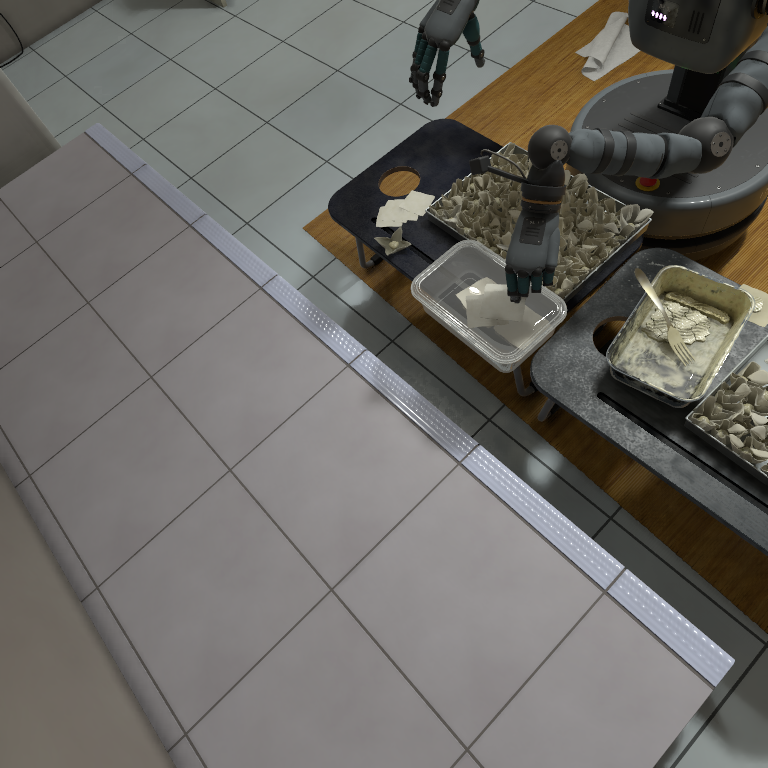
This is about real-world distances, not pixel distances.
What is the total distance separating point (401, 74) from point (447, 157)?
788 mm

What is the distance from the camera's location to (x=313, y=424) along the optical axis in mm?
1167

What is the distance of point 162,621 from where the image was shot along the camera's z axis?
1.032m

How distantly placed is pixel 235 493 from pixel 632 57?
5.537 feet

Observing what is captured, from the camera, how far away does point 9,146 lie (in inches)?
69.48

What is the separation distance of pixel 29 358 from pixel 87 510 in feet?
1.486

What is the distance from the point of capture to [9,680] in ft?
2.450

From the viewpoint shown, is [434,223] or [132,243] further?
[132,243]

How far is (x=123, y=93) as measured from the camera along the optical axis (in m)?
2.167

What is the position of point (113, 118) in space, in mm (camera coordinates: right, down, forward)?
(-958, -941, 2101)

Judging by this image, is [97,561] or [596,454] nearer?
[97,561]

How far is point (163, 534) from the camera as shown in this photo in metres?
1.111

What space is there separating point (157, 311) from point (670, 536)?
1.191 m

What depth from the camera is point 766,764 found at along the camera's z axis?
92.7cm

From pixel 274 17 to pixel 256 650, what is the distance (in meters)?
2.220

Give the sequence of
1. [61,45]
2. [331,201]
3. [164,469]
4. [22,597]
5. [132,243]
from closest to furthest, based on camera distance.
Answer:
[22,597] < [164,469] < [331,201] < [132,243] < [61,45]

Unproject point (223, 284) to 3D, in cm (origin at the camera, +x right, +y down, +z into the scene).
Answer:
(-37.6, -23.3, 139.0)

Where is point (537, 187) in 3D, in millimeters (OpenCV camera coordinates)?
(223, -285, 861)

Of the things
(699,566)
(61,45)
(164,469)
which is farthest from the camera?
(61,45)

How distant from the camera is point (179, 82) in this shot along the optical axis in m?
2.136

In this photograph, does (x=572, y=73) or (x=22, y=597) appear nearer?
(x=22, y=597)

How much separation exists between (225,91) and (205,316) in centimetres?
112.3

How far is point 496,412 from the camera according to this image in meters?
1.296
